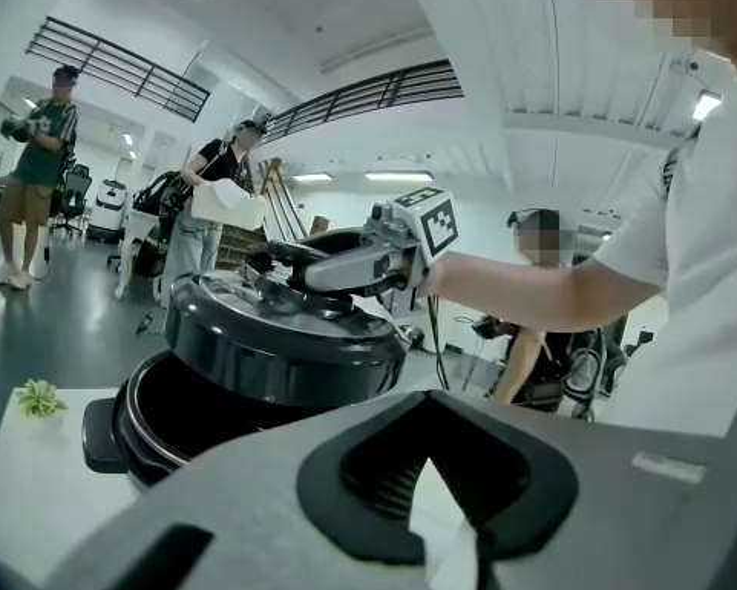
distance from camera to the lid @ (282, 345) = 0.15 m.
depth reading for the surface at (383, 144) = 2.98 m.
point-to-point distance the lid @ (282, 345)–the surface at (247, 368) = 0.03 m.
